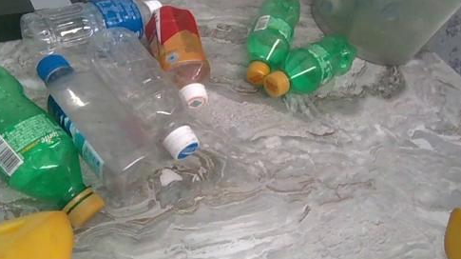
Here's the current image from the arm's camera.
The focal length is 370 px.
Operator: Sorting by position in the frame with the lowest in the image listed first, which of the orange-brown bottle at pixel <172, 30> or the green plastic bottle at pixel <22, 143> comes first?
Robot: the green plastic bottle
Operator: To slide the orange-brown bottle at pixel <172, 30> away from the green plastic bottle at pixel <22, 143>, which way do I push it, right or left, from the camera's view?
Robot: right
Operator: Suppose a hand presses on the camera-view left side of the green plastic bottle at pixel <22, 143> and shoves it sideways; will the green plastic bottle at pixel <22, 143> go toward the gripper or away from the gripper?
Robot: toward the gripper
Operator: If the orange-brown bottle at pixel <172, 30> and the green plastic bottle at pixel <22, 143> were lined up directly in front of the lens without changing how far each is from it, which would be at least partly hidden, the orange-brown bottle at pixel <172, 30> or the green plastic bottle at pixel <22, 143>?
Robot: the orange-brown bottle
